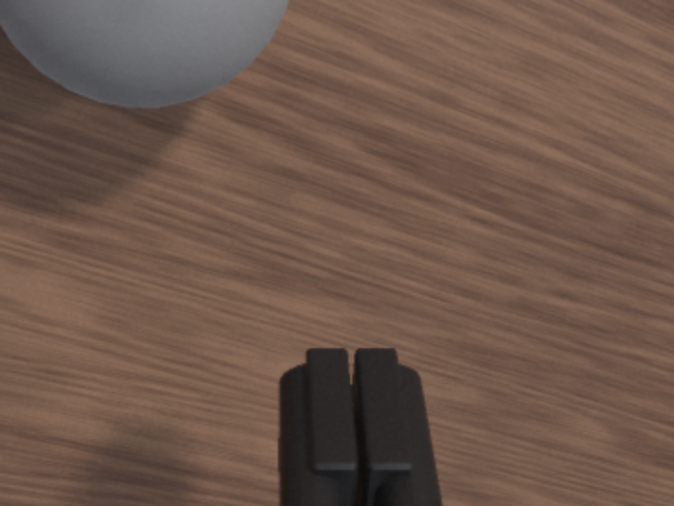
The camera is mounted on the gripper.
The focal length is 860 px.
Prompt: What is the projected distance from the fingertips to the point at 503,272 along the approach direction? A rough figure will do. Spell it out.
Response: six centimetres

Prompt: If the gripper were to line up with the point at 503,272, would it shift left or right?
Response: right

